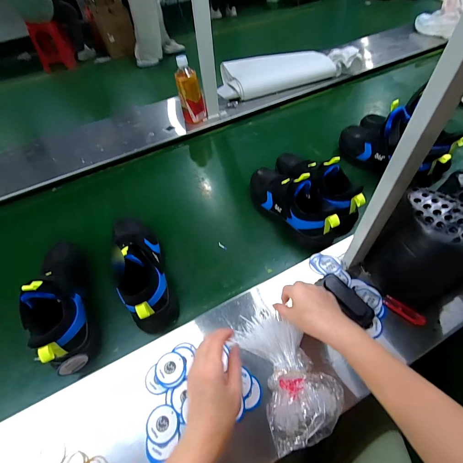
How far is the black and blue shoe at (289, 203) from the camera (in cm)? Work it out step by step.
Edge pixels: (253, 172), (334, 237)
True size across the line of sight ≈ 23.9 cm
Apparent size = √((334 - 253)² + (237 - 172)²) = 104 px
Focal length ≈ 270 px
Distance from the camera = focal length × true size / apparent size = 270 × 23.9 / 104 = 62.0 cm
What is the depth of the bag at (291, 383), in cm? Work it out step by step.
Edge pixels: (262, 309), (318, 443)
True size across the line of sight ≈ 22.9 cm
Apparent size = √((318 - 262)² + (443 - 309)²) = 145 px
Distance from the camera = focal length × true size / apparent size = 270 × 22.9 / 145 = 42.6 cm
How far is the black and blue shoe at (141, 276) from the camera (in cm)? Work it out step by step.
Edge pixels: (121, 219), (158, 334)
True size across the line of sight ≈ 24.9 cm
Apparent size = √((158 - 121)² + (334 - 219)²) = 121 px
Distance from the camera = focal length × true size / apparent size = 270 × 24.9 / 121 = 55.6 cm
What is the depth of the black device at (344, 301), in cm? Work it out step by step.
Edge pixels: (324, 276), (372, 325)
True size across the line of sight ≈ 12.4 cm
Apparent size = √((372 - 324)² + (325 - 276)²) = 69 px
Distance from the camera = focal length × true size / apparent size = 270 × 12.4 / 69 = 48.5 cm
